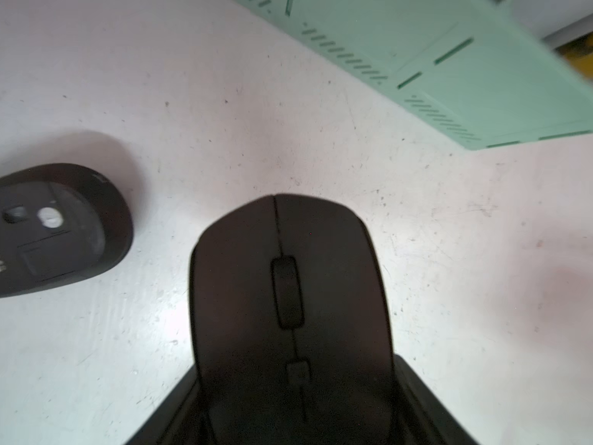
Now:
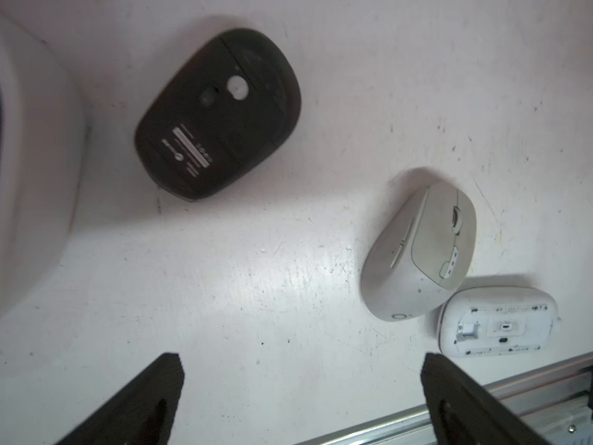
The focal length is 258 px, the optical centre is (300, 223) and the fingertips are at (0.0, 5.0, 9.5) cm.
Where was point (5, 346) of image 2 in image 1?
out of view
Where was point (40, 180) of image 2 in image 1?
out of view
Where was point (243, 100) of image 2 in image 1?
[55, 229]
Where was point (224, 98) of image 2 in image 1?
[33, 222]
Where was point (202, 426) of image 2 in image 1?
out of view
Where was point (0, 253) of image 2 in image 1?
out of view
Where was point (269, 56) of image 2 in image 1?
[95, 202]
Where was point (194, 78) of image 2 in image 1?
[6, 194]
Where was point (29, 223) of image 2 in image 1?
out of view
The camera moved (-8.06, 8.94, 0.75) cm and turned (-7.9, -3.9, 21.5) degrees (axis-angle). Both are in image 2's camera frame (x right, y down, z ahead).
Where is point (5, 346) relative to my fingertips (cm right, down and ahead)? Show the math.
In image 1: out of view, so can't triangulate
Estimated depth ≈ 16.8 cm
Right of the camera ≈ -19.3 cm
Down from the camera ≈ 7.5 cm
Offset = (right, down, depth) - fingertips = (-19.3, 7.5, 16.8) - (0.0, 5.0, 9.5) = (-19.3, 2.5, 7.3) cm
Between the fingers? no
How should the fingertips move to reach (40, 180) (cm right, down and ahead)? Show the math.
In image 1: out of view, so can't triangulate
Estimated depth ≈ 10.9 cm
Right of the camera ≈ -11.1 cm
Down from the camera ≈ -1.7 cm
Offset = (right, down, depth) - fingertips = (-11.1, -1.7, 10.9) - (0.0, 5.0, 9.5) = (-11.1, -6.7, 1.4) cm
Between the fingers? no
